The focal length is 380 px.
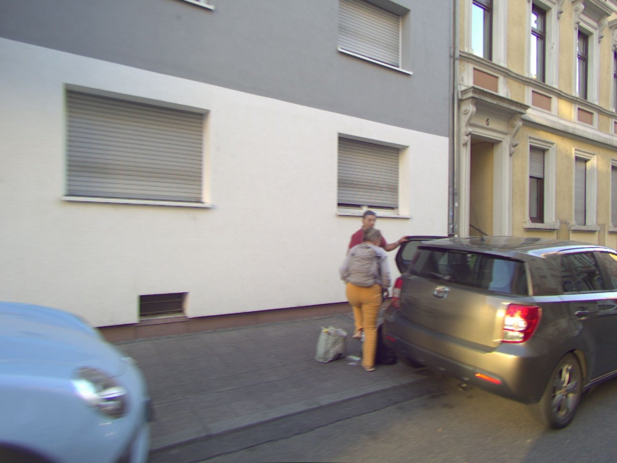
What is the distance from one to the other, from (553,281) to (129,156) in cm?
505

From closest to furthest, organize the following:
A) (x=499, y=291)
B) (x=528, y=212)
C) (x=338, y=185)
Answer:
(x=499, y=291) → (x=338, y=185) → (x=528, y=212)

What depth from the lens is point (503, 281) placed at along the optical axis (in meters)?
3.46

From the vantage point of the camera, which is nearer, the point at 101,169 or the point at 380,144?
the point at 101,169

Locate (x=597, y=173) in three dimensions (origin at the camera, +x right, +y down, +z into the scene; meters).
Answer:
(9.35, -1.80, 12.34)

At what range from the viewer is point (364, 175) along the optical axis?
7.33 m

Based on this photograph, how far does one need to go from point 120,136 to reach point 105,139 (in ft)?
0.68

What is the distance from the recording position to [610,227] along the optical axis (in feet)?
41.3

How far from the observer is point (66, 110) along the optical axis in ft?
15.6

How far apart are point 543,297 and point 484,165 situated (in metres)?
7.56

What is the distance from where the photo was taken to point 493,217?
9503 millimetres

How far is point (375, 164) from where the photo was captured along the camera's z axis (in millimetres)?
7446

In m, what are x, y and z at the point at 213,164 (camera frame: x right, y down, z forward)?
(-1.38, -0.93, 5.48)

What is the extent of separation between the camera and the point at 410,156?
7612 mm

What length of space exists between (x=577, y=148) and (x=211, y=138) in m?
11.3

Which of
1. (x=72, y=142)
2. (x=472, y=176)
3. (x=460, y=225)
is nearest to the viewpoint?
(x=72, y=142)

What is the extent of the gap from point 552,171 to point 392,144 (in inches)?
241

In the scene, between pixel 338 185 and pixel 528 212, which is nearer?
pixel 338 185

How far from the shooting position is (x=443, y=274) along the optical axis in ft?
11.8

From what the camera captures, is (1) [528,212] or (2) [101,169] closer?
(2) [101,169]

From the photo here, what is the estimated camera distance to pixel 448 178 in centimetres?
824

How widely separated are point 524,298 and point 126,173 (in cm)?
480

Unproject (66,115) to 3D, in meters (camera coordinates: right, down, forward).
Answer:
(-3.01, -1.39, 4.73)
